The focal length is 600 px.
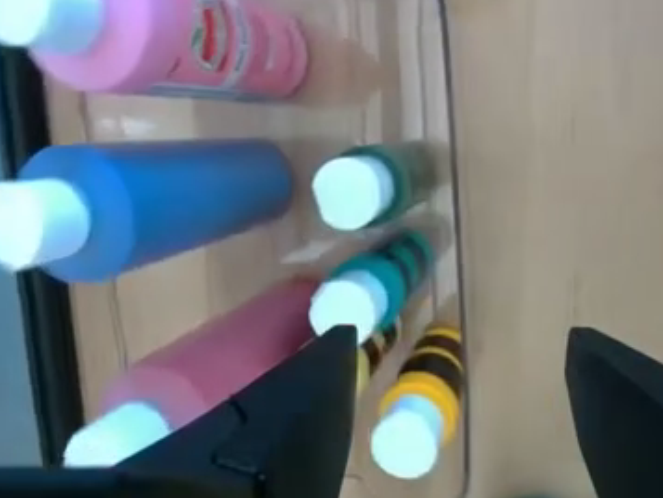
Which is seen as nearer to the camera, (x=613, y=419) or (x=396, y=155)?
(x=613, y=419)

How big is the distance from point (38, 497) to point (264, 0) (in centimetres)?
32.5

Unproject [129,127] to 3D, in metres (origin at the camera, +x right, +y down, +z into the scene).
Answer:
(-0.118, -0.072, 0.372)

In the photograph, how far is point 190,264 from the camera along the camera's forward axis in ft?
1.231

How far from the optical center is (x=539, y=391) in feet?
1.032

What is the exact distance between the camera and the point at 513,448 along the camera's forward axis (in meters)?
0.326

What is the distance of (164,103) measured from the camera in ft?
1.185

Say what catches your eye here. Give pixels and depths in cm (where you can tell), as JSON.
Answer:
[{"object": "clear tray", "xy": [437, 131]}, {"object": "pink bottle", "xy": [160, 26], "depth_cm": 20.6}]

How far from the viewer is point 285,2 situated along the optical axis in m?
0.323

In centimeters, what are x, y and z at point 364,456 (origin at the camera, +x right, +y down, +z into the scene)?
(2.1, 12.4, 35.9)

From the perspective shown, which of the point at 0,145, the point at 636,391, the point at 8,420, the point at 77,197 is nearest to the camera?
the point at 636,391

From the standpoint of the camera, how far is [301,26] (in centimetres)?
32.2

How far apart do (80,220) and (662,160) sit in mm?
251

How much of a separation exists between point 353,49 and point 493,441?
0.227 metres

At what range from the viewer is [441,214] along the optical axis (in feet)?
1.027

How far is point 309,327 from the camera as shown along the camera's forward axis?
11.56 inches

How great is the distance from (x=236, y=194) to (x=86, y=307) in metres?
0.182

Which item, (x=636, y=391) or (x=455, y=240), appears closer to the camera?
(x=636, y=391)
